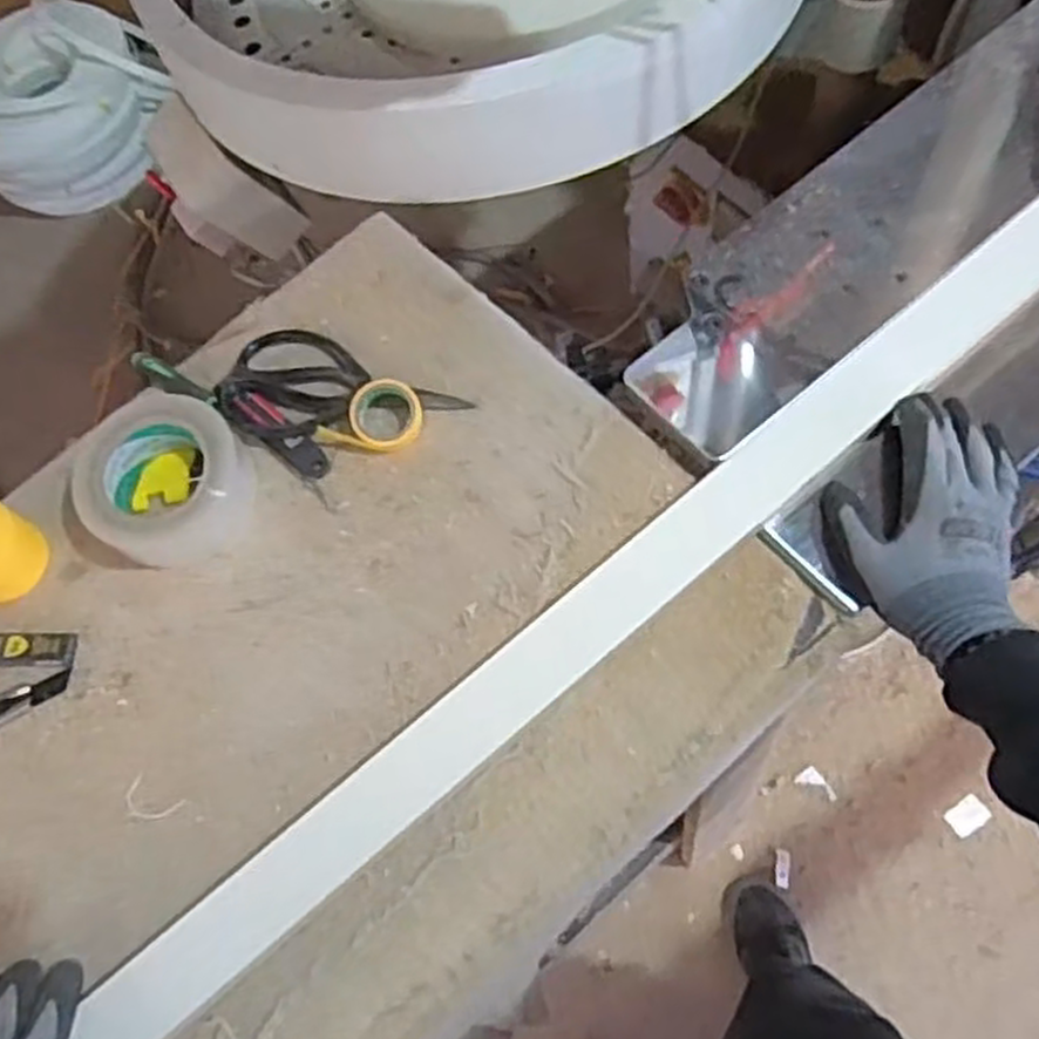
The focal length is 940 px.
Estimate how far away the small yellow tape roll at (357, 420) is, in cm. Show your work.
Edge pixels: (318, 426), (423, 426)
Physical span ≈ 7.9 cm
Span in pixels = 423 − 318 = 105 px
Depth = focal length × physical span ÷ span in pixels = 940 × 7.9 ÷ 105 = 70.7 cm
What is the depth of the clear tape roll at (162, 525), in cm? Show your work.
Edge pixels: (69, 481), (256, 481)
Physical span ≈ 13.7 cm
Span in pixels = 256 − 69 = 187 px
Depth = focal length × physical span ÷ span in pixels = 940 × 13.7 ÷ 187 = 68.9 cm
